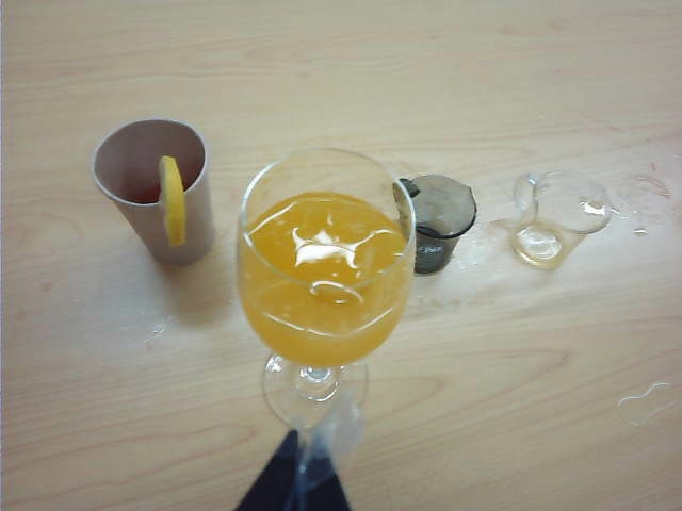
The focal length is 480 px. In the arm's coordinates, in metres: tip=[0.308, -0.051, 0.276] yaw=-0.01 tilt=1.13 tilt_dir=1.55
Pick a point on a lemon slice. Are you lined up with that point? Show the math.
Lemon slice: at (171, 201)
Spot straight below the gripper: below the picture
Error right in the picture: about -0.091 m
Error up in the picture: about 0.157 m
Picture right, in the arm's axes = (cos(yaw), sin(yaw)) = (cos(-0.01), sin(-0.01)) = (1.000, -0.010)
Picture up, in the arm's axes = (-sin(yaw), cos(yaw)) = (0.010, 1.000)
Move = error right * picture right + error up * picture up = -0.091 * (1.000, -0.010) + 0.157 * (0.010, 1.000) = (-0.089, 0.158) m
Goal = tip + move = (0.308, -0.051) + (-0.089, 0.158) = (0.219, 0.107) m
Distance to move = sqrt((-0.089)^2 + 0.158^2) = 0.181 m
Lined up (within 0.02 m)? 0.181 >= 0.02, so no
